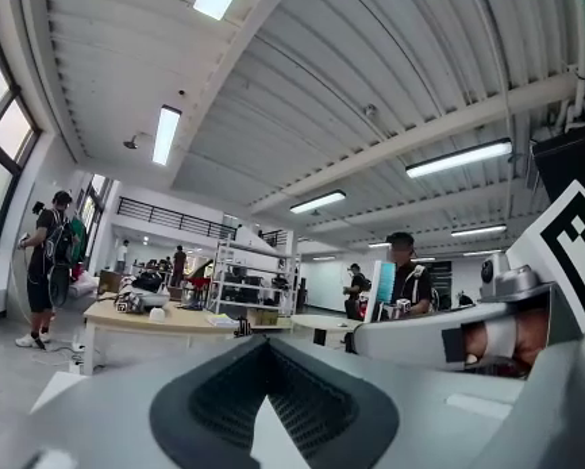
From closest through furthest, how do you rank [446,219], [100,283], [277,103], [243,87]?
[243,87] < [277,103] < [100,283] < [446,219]

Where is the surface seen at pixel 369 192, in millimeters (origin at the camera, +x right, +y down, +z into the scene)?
(1386, -747, 3569)

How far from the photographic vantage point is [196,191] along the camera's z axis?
13.177ft

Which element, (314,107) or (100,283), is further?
(100,283)

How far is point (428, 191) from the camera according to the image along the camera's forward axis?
10.573ft

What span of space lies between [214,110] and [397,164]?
97.64 inches

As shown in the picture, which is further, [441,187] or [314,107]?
[441,187]

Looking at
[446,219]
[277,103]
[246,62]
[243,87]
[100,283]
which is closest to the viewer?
[246,62]

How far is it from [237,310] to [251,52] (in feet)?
14.07

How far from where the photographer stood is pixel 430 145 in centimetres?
220.6

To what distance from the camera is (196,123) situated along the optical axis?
6.293 feet

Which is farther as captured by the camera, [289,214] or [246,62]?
[289,214]

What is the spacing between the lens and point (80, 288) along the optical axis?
248.1 centimetres

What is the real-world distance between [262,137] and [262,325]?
138.34 inches

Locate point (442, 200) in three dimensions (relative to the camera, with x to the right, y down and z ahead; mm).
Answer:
(2658, -595, 3244)

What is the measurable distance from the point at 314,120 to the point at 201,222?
3982 mm

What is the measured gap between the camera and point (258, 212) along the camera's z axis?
455.3 cm

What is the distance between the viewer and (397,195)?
3.53m

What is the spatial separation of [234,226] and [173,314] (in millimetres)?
4246

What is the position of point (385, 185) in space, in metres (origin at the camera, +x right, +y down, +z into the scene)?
(1.571, -0.810, 3.289)

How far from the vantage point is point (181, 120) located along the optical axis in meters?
2.06

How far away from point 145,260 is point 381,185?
566.7 centimetres

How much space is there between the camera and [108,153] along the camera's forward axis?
8.386 ft
